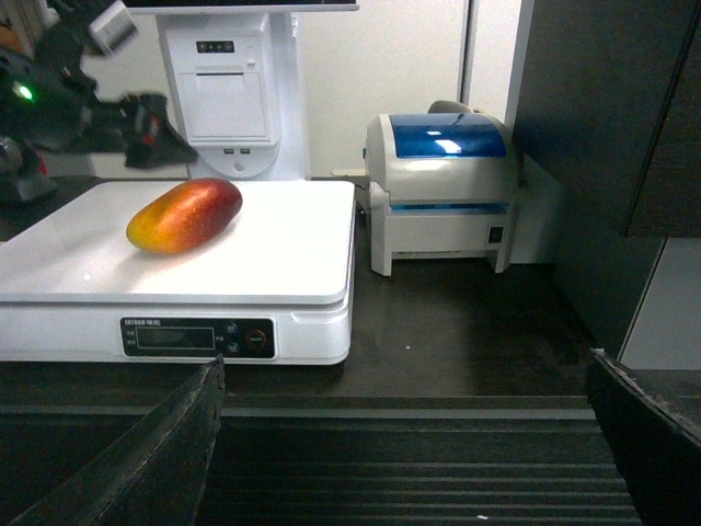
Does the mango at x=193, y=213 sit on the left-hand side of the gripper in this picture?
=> Yep
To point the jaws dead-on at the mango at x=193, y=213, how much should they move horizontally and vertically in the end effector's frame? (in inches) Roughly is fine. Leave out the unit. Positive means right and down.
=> (-6, 3)
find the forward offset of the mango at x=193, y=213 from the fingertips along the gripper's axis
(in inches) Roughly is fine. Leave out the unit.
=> 12
